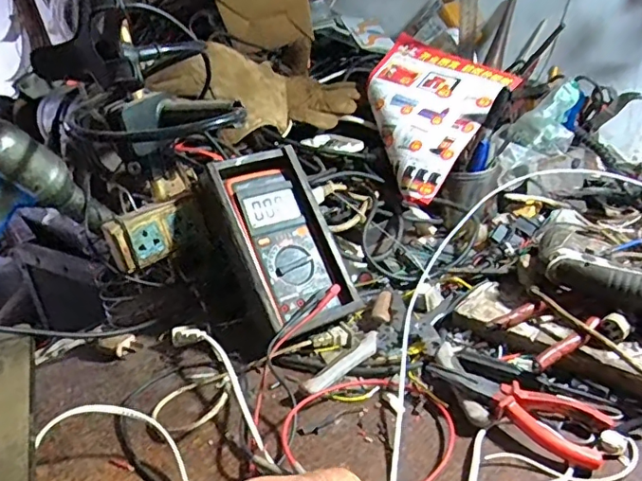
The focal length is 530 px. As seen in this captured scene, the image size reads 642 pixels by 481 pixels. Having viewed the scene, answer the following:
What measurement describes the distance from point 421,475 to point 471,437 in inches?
2.18

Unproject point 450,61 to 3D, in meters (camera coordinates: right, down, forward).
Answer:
(0.208, -0.287, 0.842)

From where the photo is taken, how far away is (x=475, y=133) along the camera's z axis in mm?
729

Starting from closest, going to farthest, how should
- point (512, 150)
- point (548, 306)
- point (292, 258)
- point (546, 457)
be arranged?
point (546, 457)
point (548, 306)
point (292, 258)
point (512, 150)

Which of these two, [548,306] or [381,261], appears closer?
[548,306]

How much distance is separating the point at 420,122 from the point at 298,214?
27.3 cm

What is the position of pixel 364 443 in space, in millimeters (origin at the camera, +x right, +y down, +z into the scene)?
(36, 167, 435)

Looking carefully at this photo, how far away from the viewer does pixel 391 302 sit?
0.59m

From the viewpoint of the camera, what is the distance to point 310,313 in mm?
556

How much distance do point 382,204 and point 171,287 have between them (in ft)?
0.95

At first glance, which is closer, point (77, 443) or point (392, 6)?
point (77, 443)

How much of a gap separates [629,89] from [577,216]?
346 mm

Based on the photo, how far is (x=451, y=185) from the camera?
73.7 centimetres

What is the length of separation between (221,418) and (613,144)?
2.777 ft

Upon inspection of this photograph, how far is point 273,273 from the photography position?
1.846 ft

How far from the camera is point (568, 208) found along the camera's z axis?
2.353ft

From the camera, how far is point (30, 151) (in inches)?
20.01

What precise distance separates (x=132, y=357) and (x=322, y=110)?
0.47 meters

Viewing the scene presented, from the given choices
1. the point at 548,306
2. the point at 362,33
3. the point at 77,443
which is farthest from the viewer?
the point at 362,33

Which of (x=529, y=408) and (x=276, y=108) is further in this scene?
(x=276, y=108)

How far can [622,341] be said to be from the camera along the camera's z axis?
0.47 meters

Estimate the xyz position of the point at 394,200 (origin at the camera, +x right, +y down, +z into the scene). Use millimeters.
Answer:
(105, -57, 751)

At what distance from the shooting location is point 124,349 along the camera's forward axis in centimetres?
57.0
